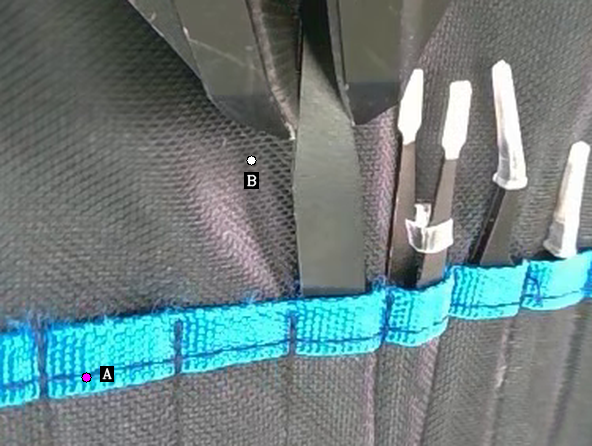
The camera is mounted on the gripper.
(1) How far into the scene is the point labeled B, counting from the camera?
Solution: About 10.4cm.
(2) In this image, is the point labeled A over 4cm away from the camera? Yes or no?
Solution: Yes.
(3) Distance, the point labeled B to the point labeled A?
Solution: About 4.4cm.
